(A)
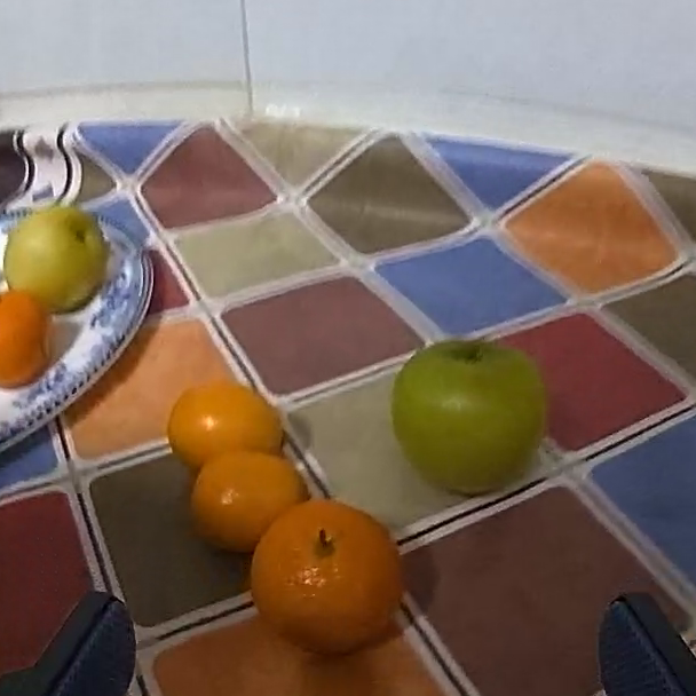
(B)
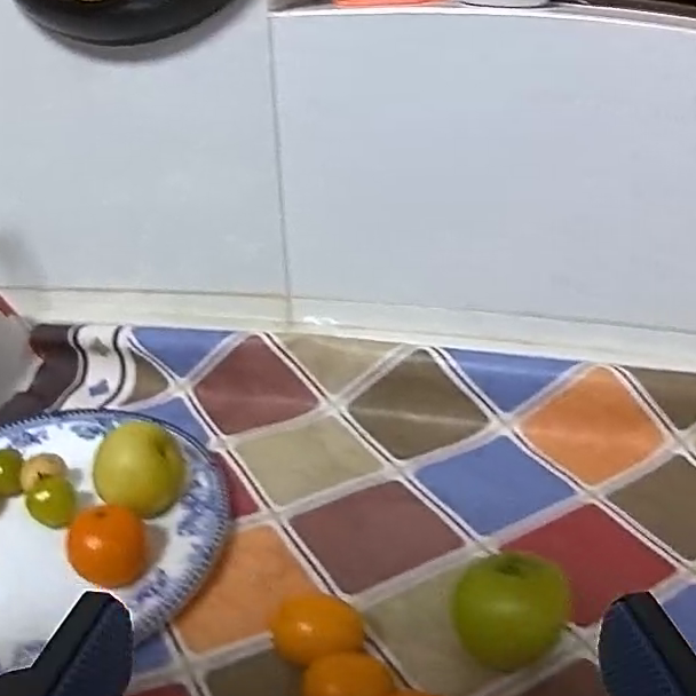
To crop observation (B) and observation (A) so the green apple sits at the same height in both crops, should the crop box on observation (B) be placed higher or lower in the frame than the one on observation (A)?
lower

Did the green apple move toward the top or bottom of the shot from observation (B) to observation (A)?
top

